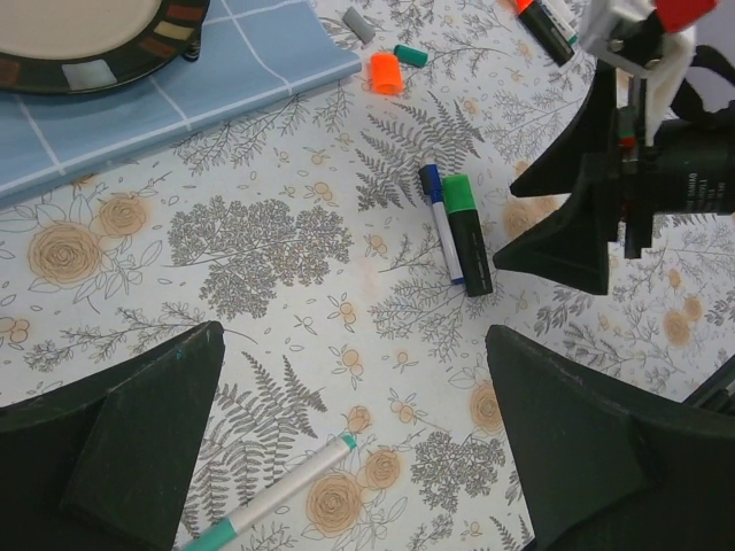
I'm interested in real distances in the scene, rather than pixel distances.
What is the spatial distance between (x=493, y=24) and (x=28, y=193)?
0.449m

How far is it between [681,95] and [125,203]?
337mm

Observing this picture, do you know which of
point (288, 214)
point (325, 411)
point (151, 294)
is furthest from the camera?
point (288, 214)

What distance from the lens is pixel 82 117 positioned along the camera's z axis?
28.9 centimetres

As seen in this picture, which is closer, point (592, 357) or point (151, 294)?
point (151, 294)

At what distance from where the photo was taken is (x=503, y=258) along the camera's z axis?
324mm

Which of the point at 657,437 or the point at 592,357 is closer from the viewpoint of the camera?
the point at 657,437

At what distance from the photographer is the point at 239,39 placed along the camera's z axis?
35.0cm

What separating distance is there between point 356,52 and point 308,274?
20.8 centimetres

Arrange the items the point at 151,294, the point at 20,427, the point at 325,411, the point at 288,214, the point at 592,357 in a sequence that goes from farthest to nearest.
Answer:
1. the point at 592,357
2. the point at 288,214
3. the point at 325,411
4. the point at 151,294
5. the point at 20,427

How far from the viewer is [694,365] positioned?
0.475 metres

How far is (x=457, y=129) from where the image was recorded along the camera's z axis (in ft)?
1.372

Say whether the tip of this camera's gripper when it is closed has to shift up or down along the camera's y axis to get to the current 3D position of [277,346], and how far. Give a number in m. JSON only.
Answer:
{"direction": "down", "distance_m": 0.028}

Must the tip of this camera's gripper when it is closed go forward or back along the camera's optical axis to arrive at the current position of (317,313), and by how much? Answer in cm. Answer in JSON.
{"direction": "forward", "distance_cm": 18.0}

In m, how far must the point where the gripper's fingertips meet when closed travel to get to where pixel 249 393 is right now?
0.176

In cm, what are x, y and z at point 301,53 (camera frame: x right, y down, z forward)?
(-4.7, -18.5, 36.5)

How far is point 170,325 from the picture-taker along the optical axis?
29.1 cm

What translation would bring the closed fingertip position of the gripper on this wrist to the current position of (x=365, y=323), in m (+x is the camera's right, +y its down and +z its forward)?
(0.007, 0.015, 0.193)

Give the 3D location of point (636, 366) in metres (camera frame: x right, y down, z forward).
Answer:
(0.276, 0.086, 0.442)

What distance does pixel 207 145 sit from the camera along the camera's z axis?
0.325 meters

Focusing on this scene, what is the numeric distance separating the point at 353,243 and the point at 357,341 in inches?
2.98

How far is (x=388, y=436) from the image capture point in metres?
0.330

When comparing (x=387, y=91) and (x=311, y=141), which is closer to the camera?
(x=311, y=141)

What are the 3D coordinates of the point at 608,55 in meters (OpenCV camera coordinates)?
(0.122, -0.110, 0.218)

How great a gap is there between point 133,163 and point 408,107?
233mm

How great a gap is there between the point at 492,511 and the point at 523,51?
449mm

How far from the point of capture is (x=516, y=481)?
36.3cm
